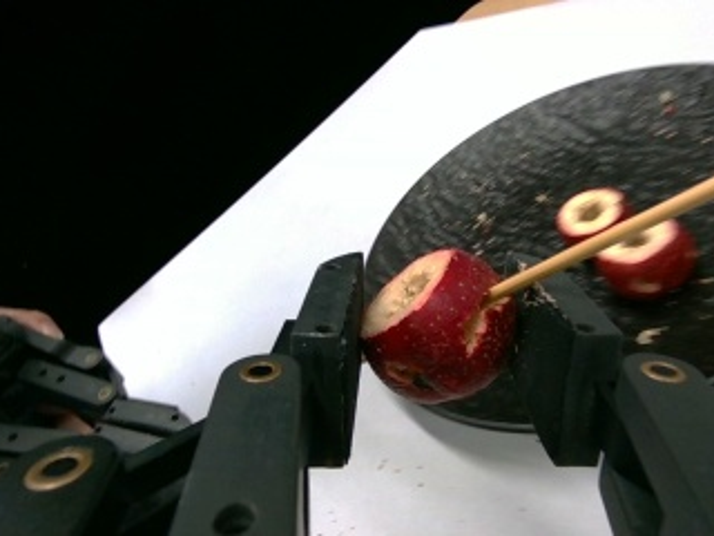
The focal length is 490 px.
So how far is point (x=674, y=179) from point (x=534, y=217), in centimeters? Best guess: 6.4 centimeters.
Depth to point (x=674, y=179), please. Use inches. I'd estimate 7.6 inches.
